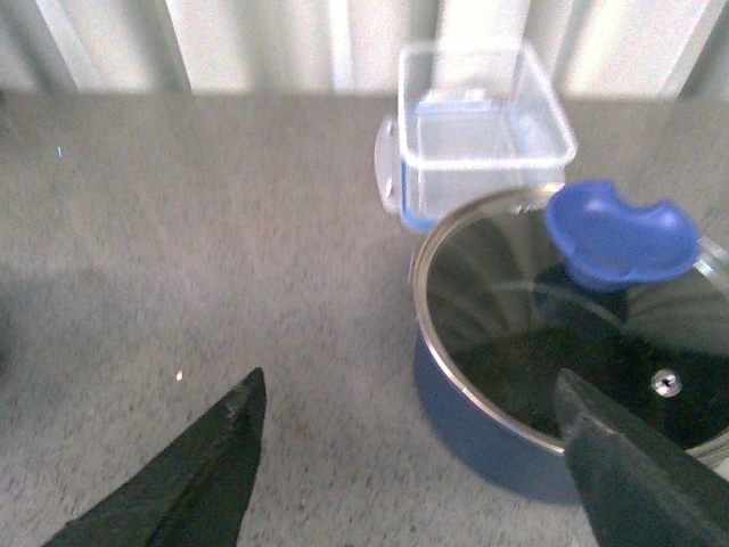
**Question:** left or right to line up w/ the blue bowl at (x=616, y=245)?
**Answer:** right

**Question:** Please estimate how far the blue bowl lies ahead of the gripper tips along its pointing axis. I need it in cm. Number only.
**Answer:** 9.8

